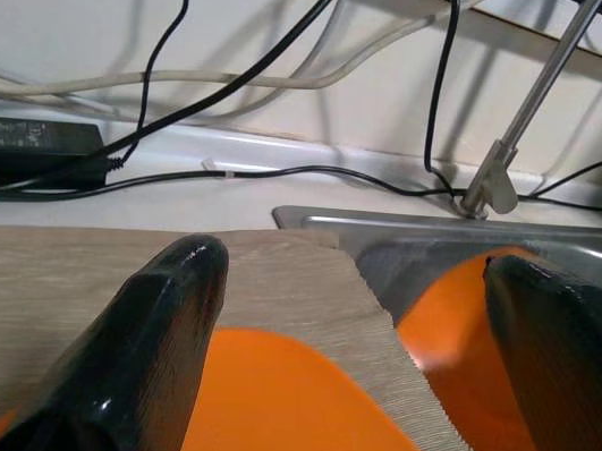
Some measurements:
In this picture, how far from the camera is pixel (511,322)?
approx. 8.6 cm
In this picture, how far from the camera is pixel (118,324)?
approx. 6.6 cm
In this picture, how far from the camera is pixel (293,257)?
approx. 34.6 cm
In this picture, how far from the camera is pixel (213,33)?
approx. 38.3 cm
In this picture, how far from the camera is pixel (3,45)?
approx. 33.9 cm
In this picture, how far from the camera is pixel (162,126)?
approx. 34.1 cm
